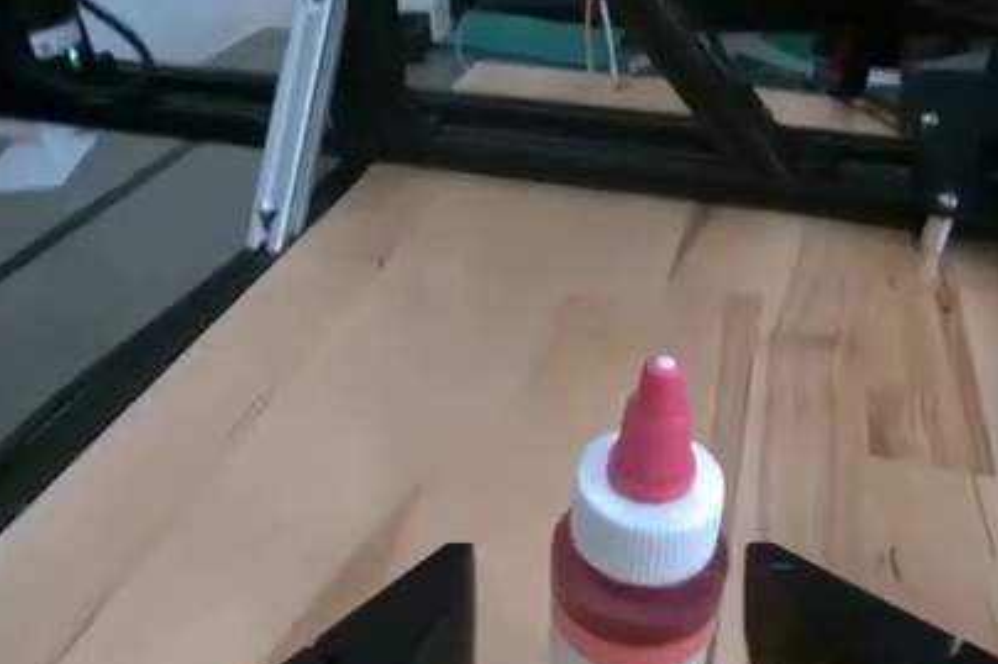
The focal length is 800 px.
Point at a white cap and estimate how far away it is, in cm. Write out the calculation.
Location: (645, 541)
Endpoints: (574, 503), (719, 520)
Apparent span = √((719 - 574)² + (520 - 503)²) = 146 px
Physical span ≈ 2.6 cm
Depth = focal length · physical span / apparent span = 800 · 2.6 / 146 = 14.2 cm
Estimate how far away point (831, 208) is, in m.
0.411
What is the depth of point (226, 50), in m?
2.903
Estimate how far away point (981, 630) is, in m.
0.230
